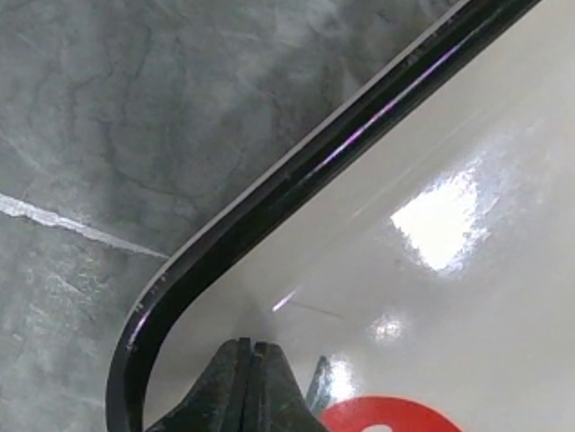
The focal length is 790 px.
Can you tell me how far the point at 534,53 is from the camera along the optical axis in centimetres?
13.2

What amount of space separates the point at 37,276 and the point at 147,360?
26mm

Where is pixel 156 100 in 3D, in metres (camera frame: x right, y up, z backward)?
(-0.022, 0.019, -0.133)

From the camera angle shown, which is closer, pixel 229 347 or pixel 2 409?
pixel 229 347

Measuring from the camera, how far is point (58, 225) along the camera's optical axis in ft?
0.461

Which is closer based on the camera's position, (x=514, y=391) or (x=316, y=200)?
(x=316, y=200)

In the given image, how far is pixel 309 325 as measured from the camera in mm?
150

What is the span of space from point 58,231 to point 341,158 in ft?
0.173

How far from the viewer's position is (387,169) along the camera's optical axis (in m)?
0.138

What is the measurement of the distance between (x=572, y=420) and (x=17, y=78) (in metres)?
0.130

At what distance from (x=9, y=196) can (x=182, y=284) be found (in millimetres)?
34

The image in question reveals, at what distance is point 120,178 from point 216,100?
0.072ft

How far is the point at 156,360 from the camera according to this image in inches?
5.88

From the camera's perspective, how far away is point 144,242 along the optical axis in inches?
5.64

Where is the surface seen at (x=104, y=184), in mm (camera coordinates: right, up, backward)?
(-32, 5, -138)

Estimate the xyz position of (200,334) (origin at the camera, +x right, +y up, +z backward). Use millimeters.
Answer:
(-17, -23, -148)

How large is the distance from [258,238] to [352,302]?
25 mm

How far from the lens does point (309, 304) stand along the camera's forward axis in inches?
5.81

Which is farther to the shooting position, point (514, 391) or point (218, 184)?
point (514, 391)

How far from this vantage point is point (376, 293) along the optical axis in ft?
0.487

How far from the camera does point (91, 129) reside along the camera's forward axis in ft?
0.439
